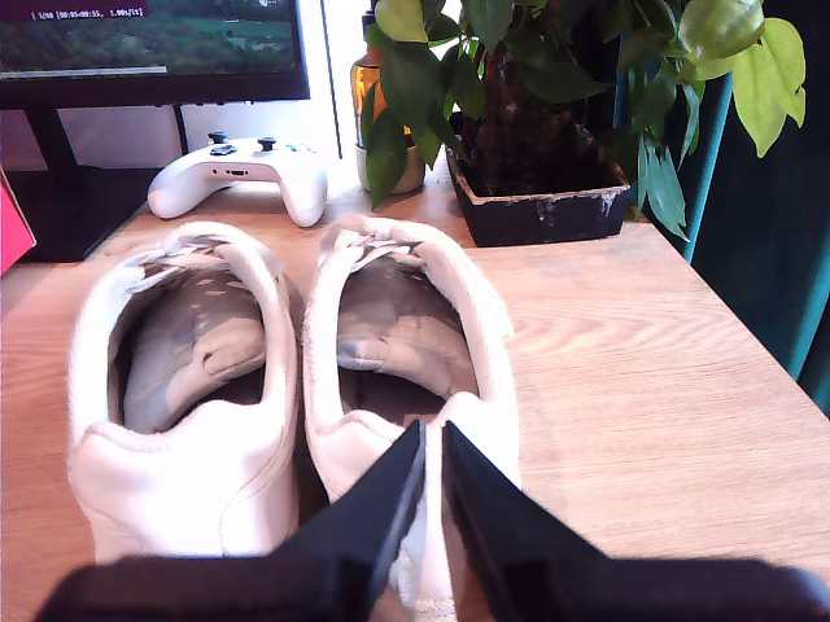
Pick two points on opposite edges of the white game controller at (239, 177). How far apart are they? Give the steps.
Real size ≈ 14.5 cm
Edge pixels: (158, 173), (325, 183)
Size in pixels = √((325 - 158)² + (183 - 173)²) = 167 px
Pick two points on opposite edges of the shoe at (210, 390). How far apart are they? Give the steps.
Real size ≈ 8.2 cm
Edge pixels: (69, 392), (296, 390)
Size in pixels = √((296 - 69)² + (392 - 390)²) = 227 px
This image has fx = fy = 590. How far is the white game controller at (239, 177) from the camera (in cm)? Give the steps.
Distance = focal length × real size / size in pixels = 590 × 14.5 / 167 = 51.2 cm
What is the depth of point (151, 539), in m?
0.179
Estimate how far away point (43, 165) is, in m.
0.593
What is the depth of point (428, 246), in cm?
25.9
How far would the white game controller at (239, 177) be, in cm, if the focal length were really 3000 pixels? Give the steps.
Distance = focal length × real size / size in pixels = 3000 × 14.5 / 167 = 260.5 cm
